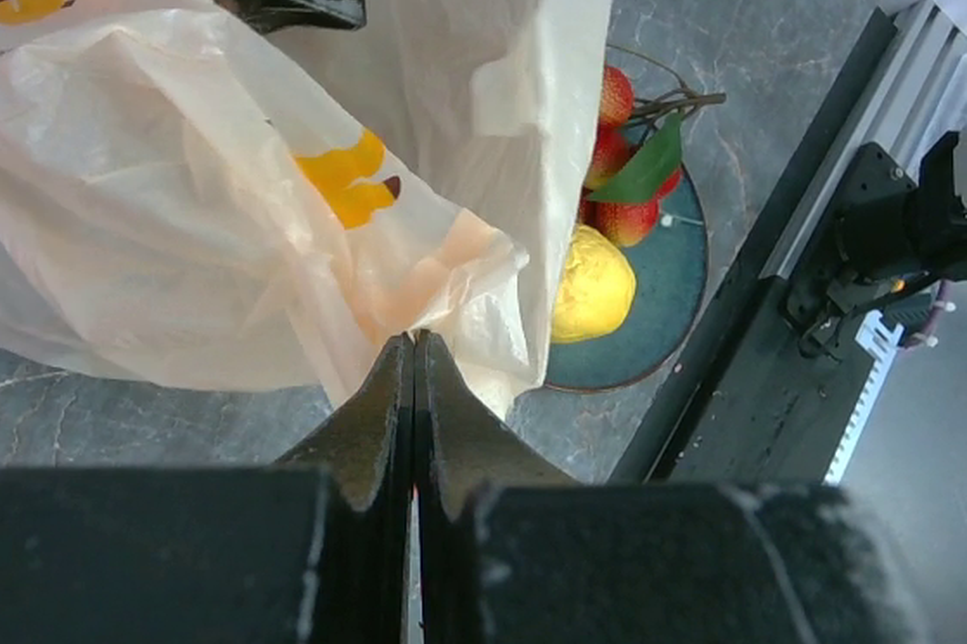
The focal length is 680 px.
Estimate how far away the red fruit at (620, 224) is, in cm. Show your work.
Real size: about 3.7 cm
Opposite edges: (597, 226), (656, 222)
Size in pixels = sqrt((656 - 597)^2 + (226 - 222)^2) = 59 px
Distance = focal length * real size / size in pixels = 680 * 3.7 / 59 = 42.6 cm
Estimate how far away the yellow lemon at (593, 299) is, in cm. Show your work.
Real size: about 5.8 cm
Opposite edges: (583, 340), (609, 242)
Size in pixels = sqrt((609 - 583)^2 + (340 - 242)^2) = 101 px
Distance = focal length * real size / size in pixels = 680 * 5.8 / 101 = 39.0 cm
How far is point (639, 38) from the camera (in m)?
0.53
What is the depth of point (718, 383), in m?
0.49
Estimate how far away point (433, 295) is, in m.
0.15
